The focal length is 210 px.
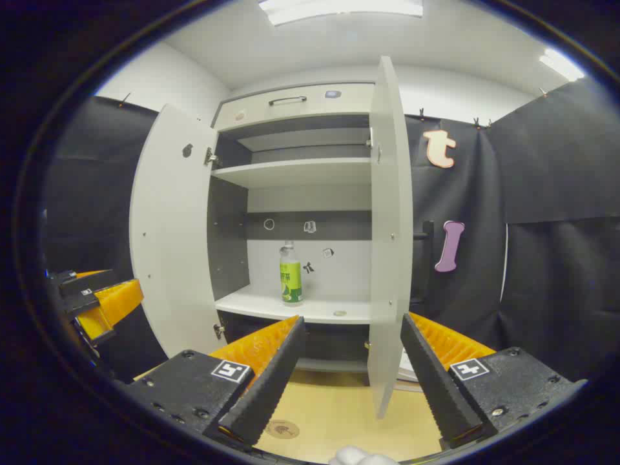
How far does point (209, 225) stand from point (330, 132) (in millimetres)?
466

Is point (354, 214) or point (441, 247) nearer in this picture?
point (354, 214)

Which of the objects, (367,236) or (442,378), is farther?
(367,236)

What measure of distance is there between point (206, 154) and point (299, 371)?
33.04 inches

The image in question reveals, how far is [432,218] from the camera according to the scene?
794mm

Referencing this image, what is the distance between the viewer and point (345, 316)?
0.46m

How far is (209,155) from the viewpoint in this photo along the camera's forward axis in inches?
19.37

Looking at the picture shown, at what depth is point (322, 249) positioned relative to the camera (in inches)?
26.09

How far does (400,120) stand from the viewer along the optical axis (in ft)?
0.62

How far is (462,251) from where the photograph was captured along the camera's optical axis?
2.489 ft

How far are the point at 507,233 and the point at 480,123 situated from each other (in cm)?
73.6

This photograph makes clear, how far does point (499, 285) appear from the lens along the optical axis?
690mm

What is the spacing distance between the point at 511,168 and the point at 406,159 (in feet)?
3.26

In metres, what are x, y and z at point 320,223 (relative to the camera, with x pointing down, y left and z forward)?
(-0.032, -0.033, 0.661)

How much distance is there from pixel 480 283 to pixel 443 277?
22.9cm

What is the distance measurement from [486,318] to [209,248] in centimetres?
130.4

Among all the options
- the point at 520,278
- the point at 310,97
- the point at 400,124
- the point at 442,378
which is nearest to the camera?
the point at 442,378

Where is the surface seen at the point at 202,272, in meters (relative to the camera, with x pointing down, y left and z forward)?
(0.118, 0.295, 0.496)

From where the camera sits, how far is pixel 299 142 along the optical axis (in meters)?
0.65

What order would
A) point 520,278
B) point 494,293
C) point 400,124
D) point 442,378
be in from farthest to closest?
point 494,293, point 520,278, point 400,124, point 442,378

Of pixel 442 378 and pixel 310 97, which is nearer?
pixel 442 378

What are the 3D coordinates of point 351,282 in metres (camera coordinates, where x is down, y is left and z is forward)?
(0.185, -0.130, 0.644)

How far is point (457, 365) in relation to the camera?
0.06 meters
